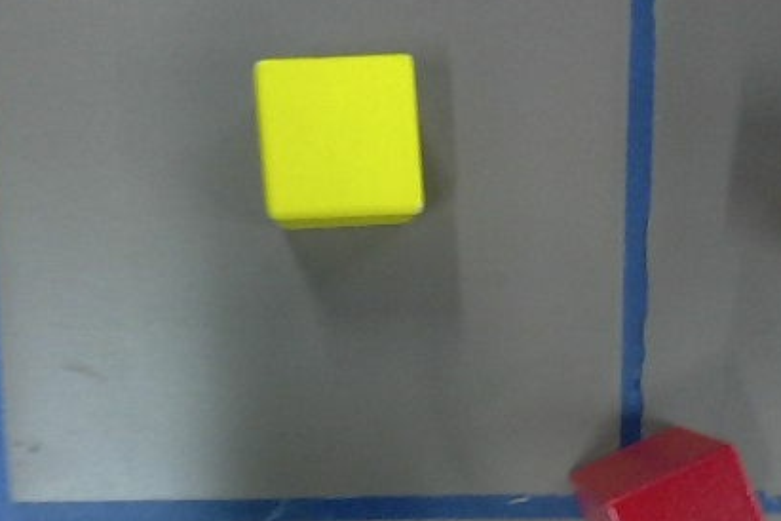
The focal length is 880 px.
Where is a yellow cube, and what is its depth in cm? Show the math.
Position in the image: (337, 116)
Edges: (334, 57), (345, 224)
Apparent span = sqrt((345 - 334)**2 + (224 - 57)**2) = 167 px
Real span ~ 5.9 cm
Depth = focal length * real span / apparent span = 880 * 5.9 / 167 = 31.1 cm
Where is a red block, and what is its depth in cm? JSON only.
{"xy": [671, 506], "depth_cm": 33.1}
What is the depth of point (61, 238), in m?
0.392
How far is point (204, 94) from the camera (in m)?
0.387
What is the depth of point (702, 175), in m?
0.394
